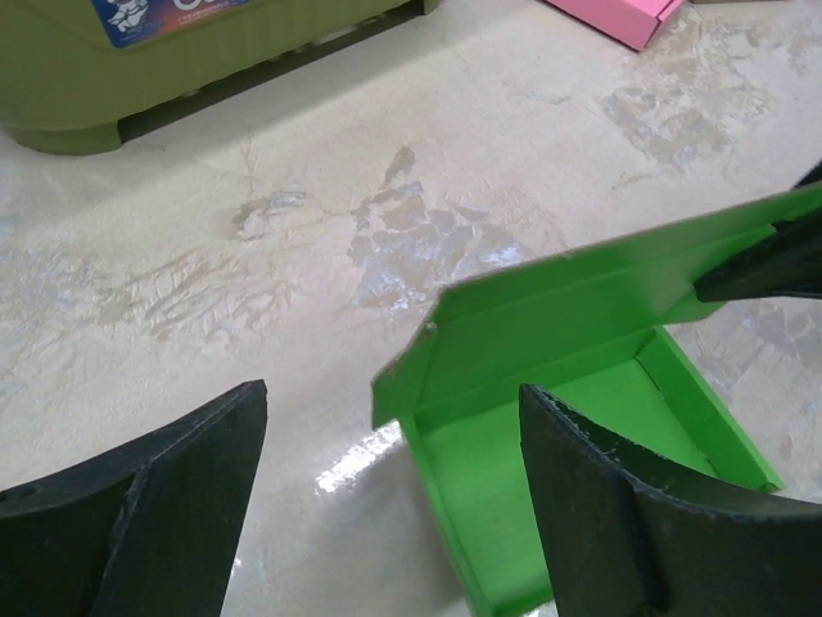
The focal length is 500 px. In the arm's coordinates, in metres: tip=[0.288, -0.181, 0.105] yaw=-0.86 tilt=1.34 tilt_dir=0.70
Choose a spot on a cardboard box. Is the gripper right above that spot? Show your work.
Cardboard box: at (632, 22)
Going straight down, the gripper lands at: (383, 462)
Offset right in the picture: about 0.178 m
Offset up in the picture: about 0.325 m
Picture right, in the arm's axes = (cos(yaw), sin(yaw)) = (cos(-0.86), sin(-0.86)) = (0.652, -0.758)
Picture up, in the arm's axes = (-sin(yaw), cos(yaw)) = (0.758, 0.652)
Move = offset right * picture right + offset up * picture up = 0.178 * (0.652, -0.758) + 0.325 * (0.758, 0.652) = (0.362, 0.077) m
Goal = tip + move = (0.288, -0.181) + (0.362, 0.077) = (0.650, -0.104) m
Length of the move = sqrt(0.362^2 + 0.077^2) = 0.370 m
Lined up (within 0.02 m)? 0.370 >= 0.02, so no
